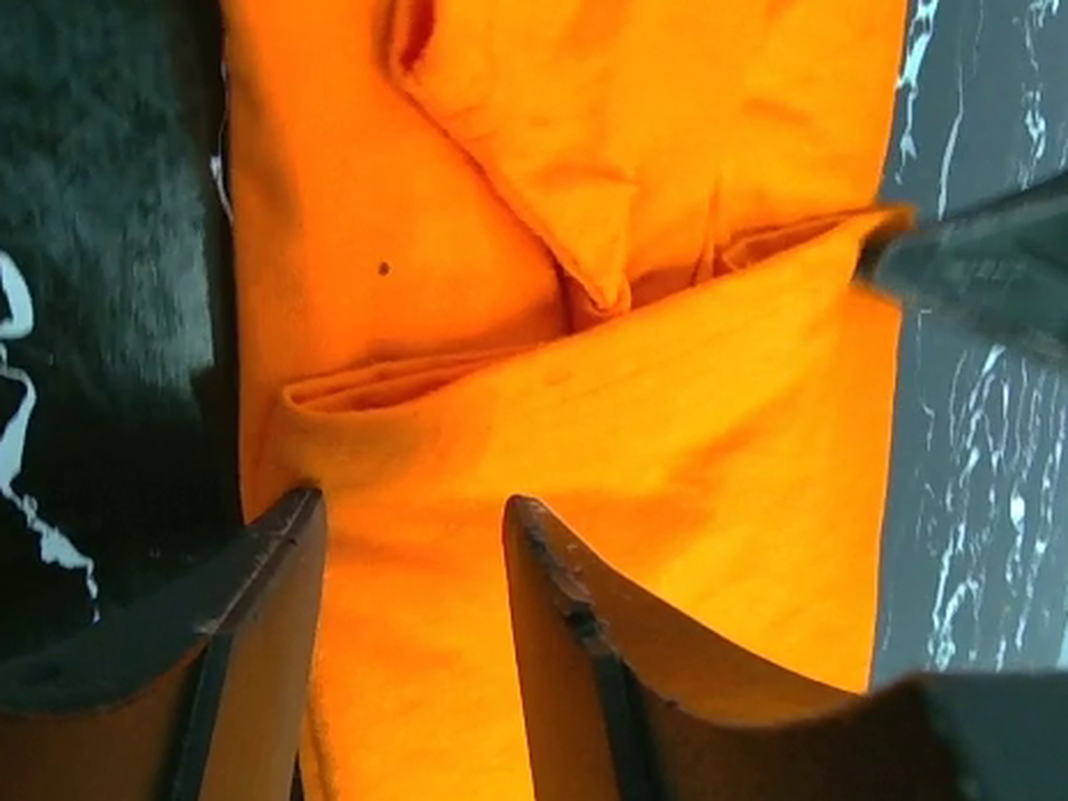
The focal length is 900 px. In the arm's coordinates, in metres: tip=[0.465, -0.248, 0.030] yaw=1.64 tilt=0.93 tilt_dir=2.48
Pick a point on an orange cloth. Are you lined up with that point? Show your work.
Orange cloth: pixel (560, 90)
Going straight down, the gripper lands at: (375, 508)
Error right in the picture ≈ 0.040 m
Error up in the picture ≈ 0.071 m
Picture right, in the arm's axes = (cos(yaw), sin(yaw)) = (cos(1.64), sin(1.64)) = (-0.069, 0.998)
Picture up, in the arm's axes = (-sin(yaw), cos(yaw)) = (-0.998, -0.069)
Move = error right × picture right + error up × picture up = 0.040 × (-0.069, 0.998) + 0.071 × (-0.998, -0.069) = (-0.074, 0.035) m
Goal = tip + move = (0.465, -0.248) + (-0.074, 0.035) = (0.391, -0.213) m
Distance to move = √((-0.074)² + 0.035²) = 0.082 m
Lined up (within 0.02 m)? 0.082 ≥ 0.02, so no
